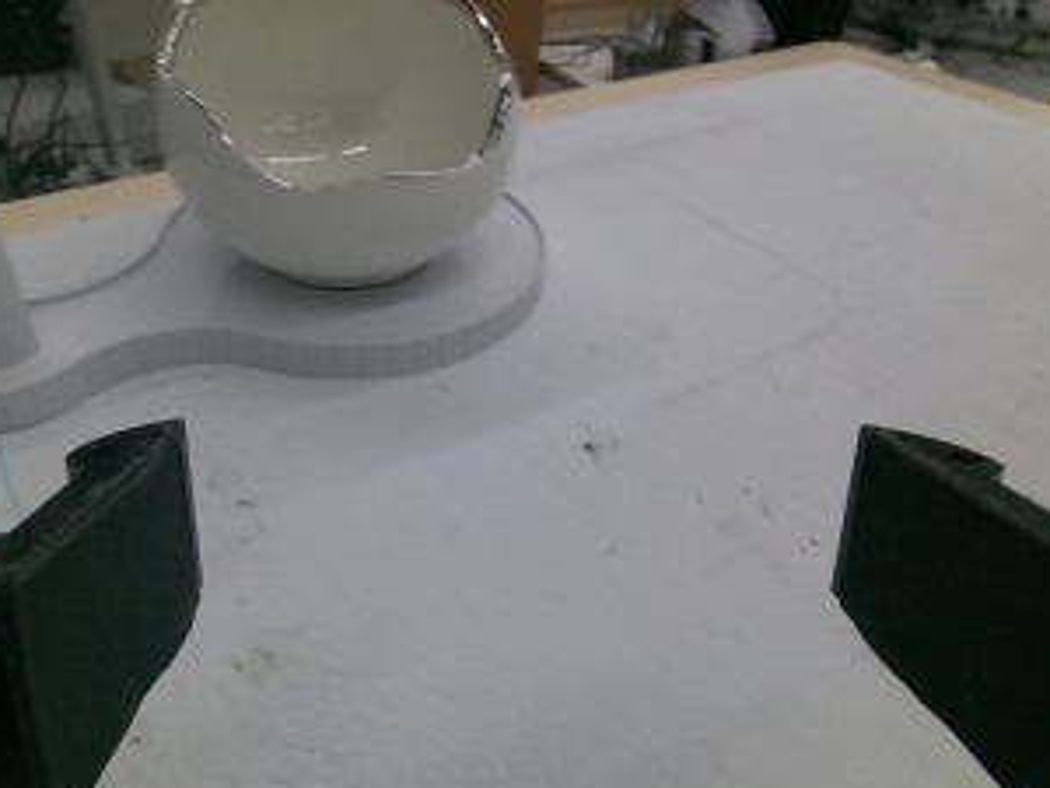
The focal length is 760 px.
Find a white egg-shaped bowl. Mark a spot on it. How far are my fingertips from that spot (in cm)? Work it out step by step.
Where the fingertips would meet: pixel (505, 470), depth ~ 11.4 cm
White egg-shaped bowl: pixel (334, 99), depth ~ 33.0 cm
Ahead = object depth - fingertip depth = 33.0 - 11.4 = 21.6 cm
Right of the fingertips ~ -5.6 cm
Down from the fingertips ~ -14.7 cm
Distance = sqrt(ahead**2 + right**2 + down**2) = sqrt(21.6**2 + (-5.6)**2 + (-14.7)**2) = 26.7 cm
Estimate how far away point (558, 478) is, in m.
0.249
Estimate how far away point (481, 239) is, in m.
0.335
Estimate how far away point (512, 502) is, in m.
0.240
